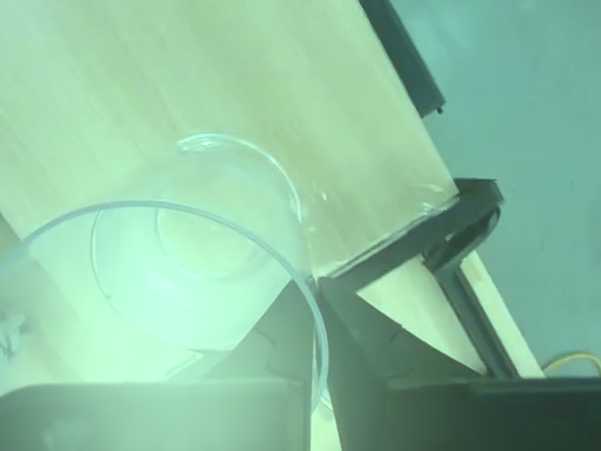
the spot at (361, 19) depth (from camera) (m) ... 0.20
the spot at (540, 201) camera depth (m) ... 1.31
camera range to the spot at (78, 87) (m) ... 0.18
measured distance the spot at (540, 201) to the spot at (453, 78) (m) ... 0.48
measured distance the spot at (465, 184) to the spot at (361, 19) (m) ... 0.10
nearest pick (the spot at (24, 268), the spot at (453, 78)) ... spot at (24, 268)
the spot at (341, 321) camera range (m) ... 0.08
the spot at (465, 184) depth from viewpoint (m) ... 0.22
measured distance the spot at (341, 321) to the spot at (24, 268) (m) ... 0.17
